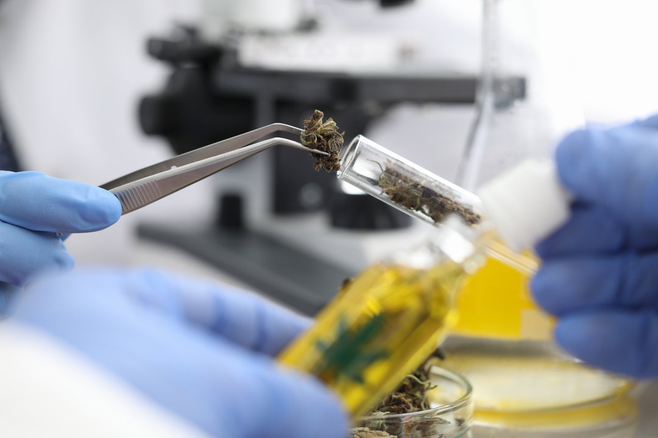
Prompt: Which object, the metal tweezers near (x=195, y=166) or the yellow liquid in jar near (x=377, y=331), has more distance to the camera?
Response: The metal tweezers

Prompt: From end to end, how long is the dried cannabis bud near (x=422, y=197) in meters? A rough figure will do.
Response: ~0.04 m

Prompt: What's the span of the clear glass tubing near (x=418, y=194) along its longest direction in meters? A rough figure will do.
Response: ~0.07 m

